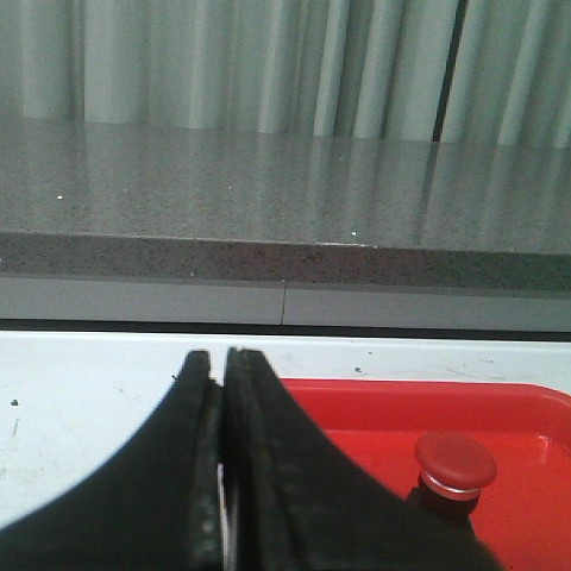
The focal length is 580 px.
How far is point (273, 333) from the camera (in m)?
0.57
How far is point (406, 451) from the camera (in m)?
0.41
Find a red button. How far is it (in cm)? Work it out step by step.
Pixel: (458, 466)
Edges: (421, 465), (495, 465)
Span in the image = 495 - 421 = 74 px
Real span ≈ 3.5 cm
Distance = focal length · real span / span in the image = 580 · 3.5 / 74 = 27.4 cm
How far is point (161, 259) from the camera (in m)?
0.52
